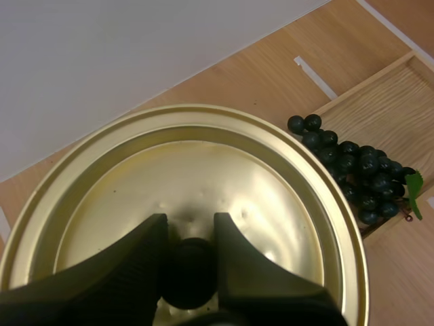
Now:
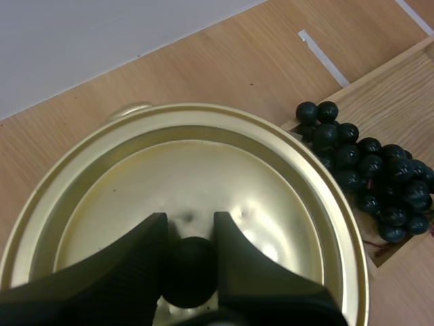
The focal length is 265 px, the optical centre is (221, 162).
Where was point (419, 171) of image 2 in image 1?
[385, 165]
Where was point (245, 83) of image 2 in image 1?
[250, 103]
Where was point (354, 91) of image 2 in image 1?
[339, 104]
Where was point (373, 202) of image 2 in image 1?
[350, 192]
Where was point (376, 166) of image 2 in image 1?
[349, 163]
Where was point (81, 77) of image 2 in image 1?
[128, 107]
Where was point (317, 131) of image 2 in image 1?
[303, 138]
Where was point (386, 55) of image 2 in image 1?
[372, 71]
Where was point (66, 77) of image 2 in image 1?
[117, 107]
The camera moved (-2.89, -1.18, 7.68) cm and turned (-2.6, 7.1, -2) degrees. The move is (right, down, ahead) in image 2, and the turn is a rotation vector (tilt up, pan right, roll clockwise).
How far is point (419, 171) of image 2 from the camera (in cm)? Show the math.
Same point in image 1: (385, 165)
Lens distortion: small
Corrected for the turn = (385, 165) rotated by (2.6, -7.1, 2) degrees = (343, 158)
Parallax in x = 343 - 419 = -76 px
Pixels from centre = 343 - 221 = 122 px
Depth = (focal length * move right - pixels from centre * move ahead) / parallax = (265 * (-2.89) - 122 * 7.68) / (-76) = (-765.85 - 936.96) / (-76) = -1702.81 / (-76) = 22.4 cm
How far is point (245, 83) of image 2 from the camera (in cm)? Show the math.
Same point in image 1: (250, 103)
Lens distortion: small
Corrected for the turn = (250, 103) rotated by (2.6, -7.1, 2) degrees = (219, 91)
Parallax in x = 219 - 245 = -26 px
Pixels from centre = 219 - 221 = -2 px
Depth = (focal length * move right - pixels from centre * move ahead) / parallax = (265 * (-2.89) - (-2) * 7.68) / (-26) = (-765.85 - (-15.36)) / (-26) = -750.49 / (-26) = 28.9 cm
